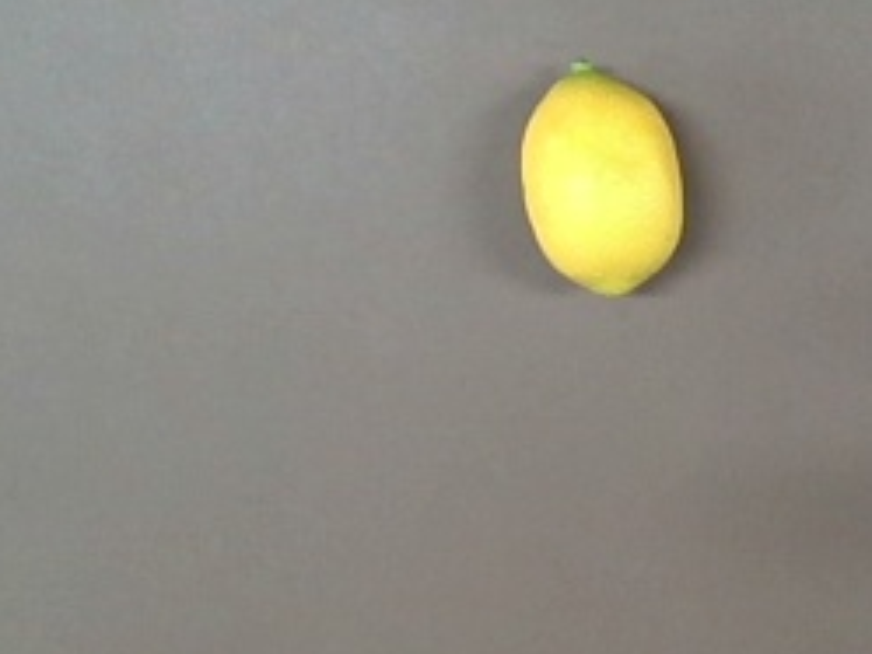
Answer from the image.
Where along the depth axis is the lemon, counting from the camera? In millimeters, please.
523 mm
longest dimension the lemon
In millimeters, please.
92 mm
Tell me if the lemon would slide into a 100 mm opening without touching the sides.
yes
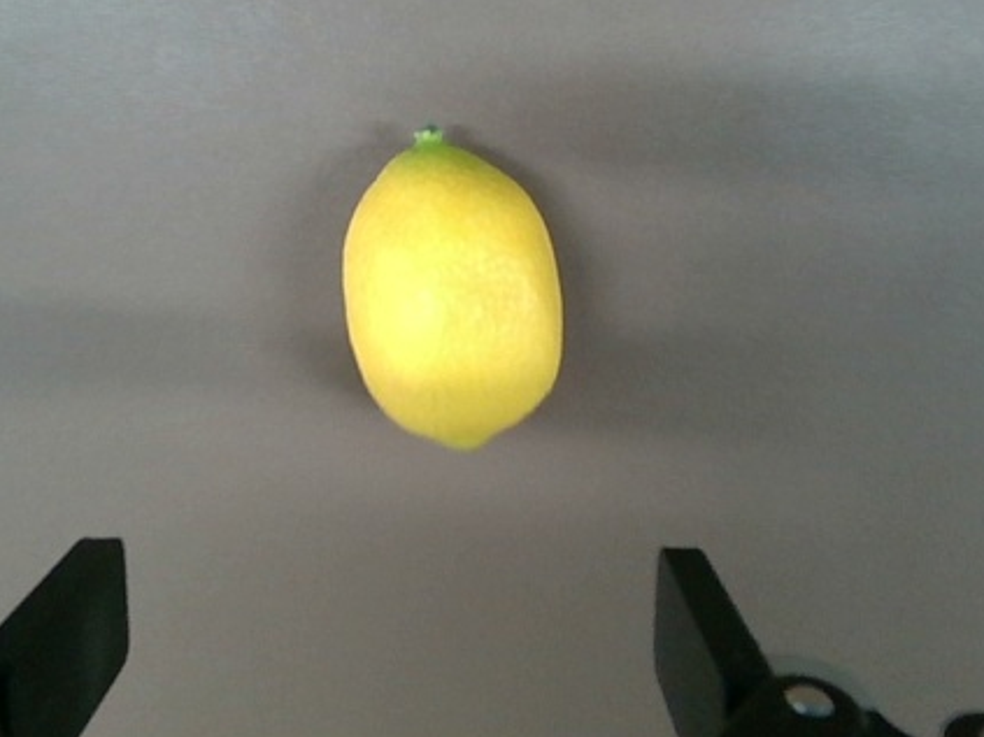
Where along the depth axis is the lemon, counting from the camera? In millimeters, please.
242 mm
